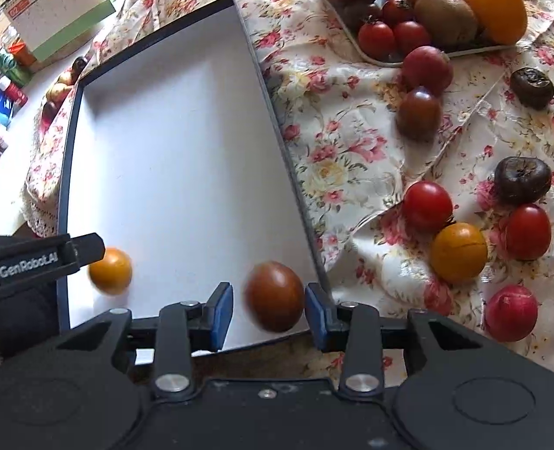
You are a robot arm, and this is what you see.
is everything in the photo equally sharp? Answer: no, the reddish-brown round thing between the gripper fingers looks blurry while the cloth is fairly sharp.
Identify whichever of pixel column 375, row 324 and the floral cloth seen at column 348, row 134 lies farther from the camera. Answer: floral cloth seen at column 348, row 134
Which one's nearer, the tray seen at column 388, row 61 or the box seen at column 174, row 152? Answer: tray
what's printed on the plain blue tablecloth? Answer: the cloth isn't plain blue, it's whitish with a floral print
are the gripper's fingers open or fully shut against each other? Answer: they're open, with a gap between the two fingertips.
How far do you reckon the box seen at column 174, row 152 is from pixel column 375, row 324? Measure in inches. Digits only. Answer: 10.4
